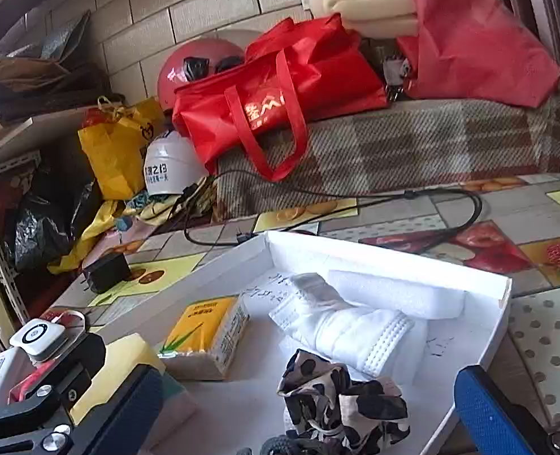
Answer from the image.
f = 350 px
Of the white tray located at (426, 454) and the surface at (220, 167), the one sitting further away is the surface at (220, 167).
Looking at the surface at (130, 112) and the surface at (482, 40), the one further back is the surface at (130, 112).
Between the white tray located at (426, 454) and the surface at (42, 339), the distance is 40.8 centimetres.
